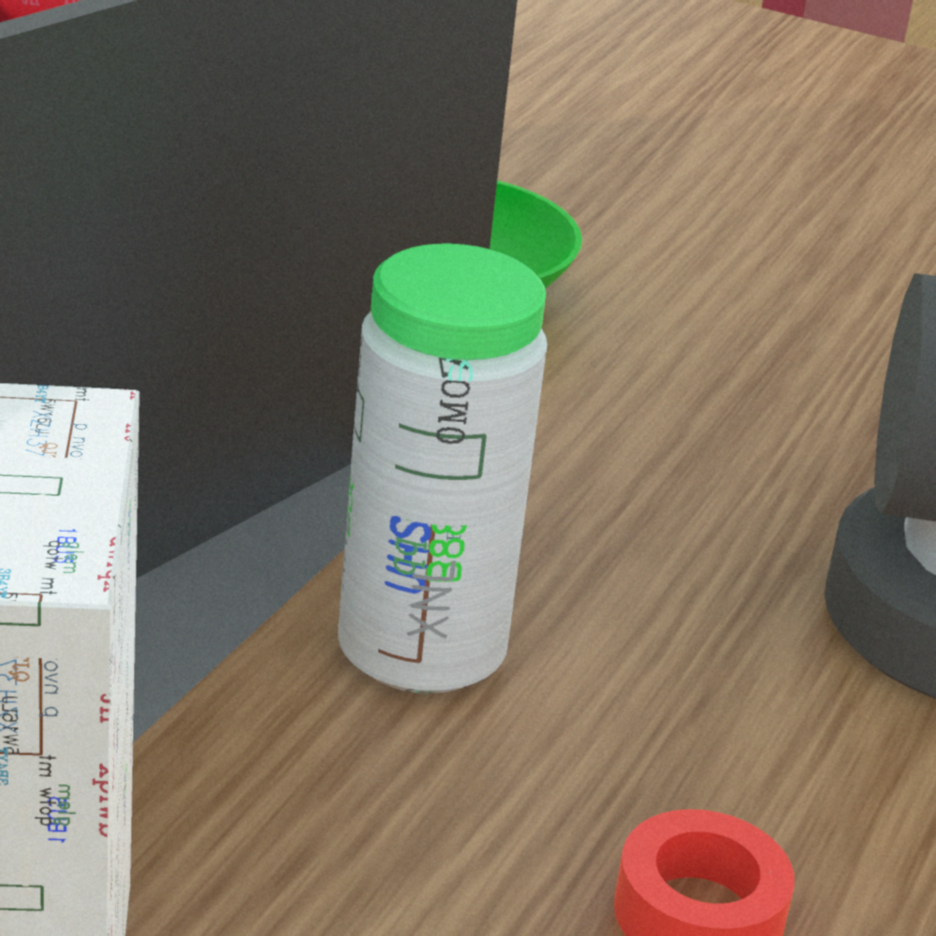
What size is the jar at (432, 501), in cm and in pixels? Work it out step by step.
Physical size ≈ 15.3 cm
Opposite edges: (408, 691), (466, 246)
Apparent size = √((466 − 408)² + (691 − 246)²) = 449 px
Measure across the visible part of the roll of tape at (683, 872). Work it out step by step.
Physical size ≈ 5.4 cm
Opposite edges: (619, 872), (793, 872)
Apparent size = 793 − 619 = 174 px
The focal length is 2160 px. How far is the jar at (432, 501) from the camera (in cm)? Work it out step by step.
Distance = focal length × physical size ÷ apparent size = 2160 × 15.3 ÷ 449 = 73.6 cm
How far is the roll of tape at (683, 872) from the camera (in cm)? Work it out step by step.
Distance = focal length × physical size ÷ apparent size = 2160 × 5.4 ÷ 174 = 67.0 cm
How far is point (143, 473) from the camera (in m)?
0.765
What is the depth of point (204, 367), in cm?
76.8
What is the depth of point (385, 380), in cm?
68.4
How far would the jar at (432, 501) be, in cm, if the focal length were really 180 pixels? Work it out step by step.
Distance = focal length × physical size ÷ apparent size = 180 × 15.3 ÷ 449 = 6.1 cm
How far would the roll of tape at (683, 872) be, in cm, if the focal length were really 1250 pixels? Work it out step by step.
Distance = focal length × physical size ÷ apparent size = 1250 × 5.4 ÷ 174 = 38.8 cm
